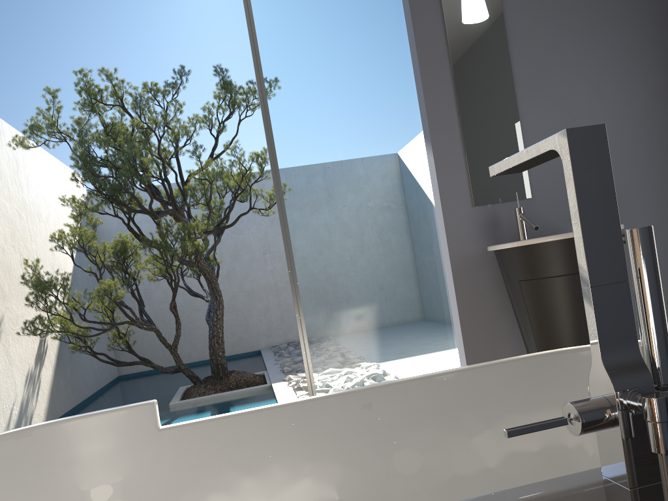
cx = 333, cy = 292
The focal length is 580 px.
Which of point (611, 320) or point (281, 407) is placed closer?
point (611, 320)

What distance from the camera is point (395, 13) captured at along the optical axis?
10.9 ft

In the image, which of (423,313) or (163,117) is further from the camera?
(163,117)

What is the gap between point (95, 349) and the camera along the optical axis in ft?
25.0

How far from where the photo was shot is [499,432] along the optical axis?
5.31 feet

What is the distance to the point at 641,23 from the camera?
11.3 ft

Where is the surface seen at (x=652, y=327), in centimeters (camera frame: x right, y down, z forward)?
(39, 4, 71)

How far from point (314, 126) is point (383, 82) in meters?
0.48

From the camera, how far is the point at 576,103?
3.37m

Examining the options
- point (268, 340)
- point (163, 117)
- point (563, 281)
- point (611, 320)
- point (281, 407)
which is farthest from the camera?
point (268, 340)

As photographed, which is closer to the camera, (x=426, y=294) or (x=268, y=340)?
(x=426, y=294)

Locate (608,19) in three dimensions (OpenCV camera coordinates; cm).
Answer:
(162, -161, 340)

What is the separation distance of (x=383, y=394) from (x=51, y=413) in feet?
16.6

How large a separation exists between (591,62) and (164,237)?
388 centimetres

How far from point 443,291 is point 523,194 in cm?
72

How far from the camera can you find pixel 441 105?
324 centimetres

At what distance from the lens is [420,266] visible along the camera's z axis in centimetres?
334

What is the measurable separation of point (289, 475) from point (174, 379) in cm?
645

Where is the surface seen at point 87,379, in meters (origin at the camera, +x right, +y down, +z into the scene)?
(-3.01, 1.06, 7.04)

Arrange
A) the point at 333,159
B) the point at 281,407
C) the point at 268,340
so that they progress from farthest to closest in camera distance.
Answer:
the point at 268,340, the point at 333,159, the point at 281,407

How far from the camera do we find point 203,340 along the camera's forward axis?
8.88m

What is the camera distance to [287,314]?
358 inches

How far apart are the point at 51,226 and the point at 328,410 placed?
240 inches
